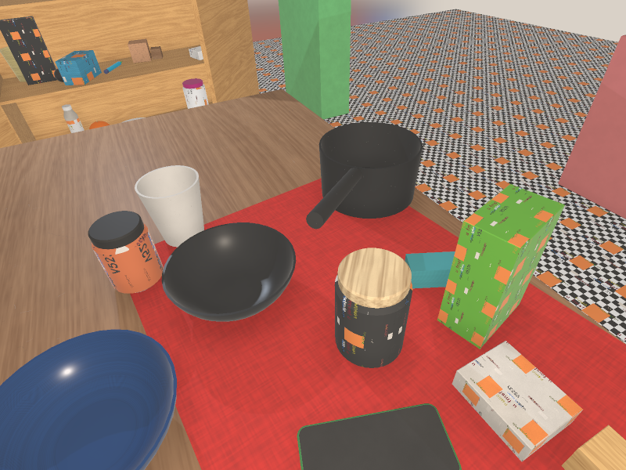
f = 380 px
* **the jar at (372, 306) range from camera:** 359 millimeters.
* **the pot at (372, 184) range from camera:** 591 millimeters.
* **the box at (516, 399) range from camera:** 364 millimeters.
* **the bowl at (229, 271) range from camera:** 547 millimeters.
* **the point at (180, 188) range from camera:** 612 millimeters.
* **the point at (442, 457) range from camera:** 346 millimeters.
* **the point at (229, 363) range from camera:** 439 millimeters.
